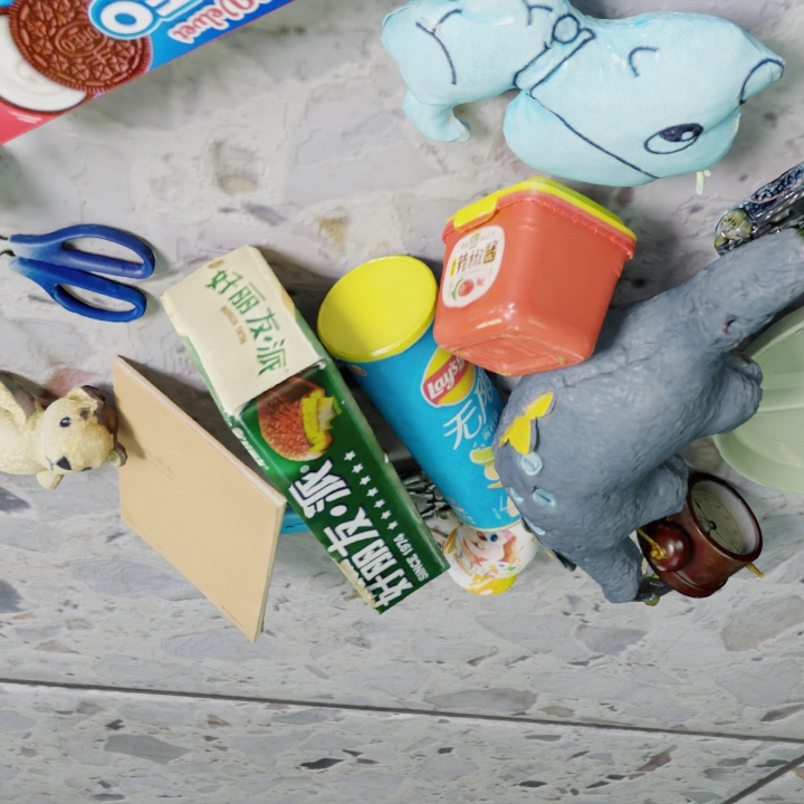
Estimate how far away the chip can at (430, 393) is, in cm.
63.5
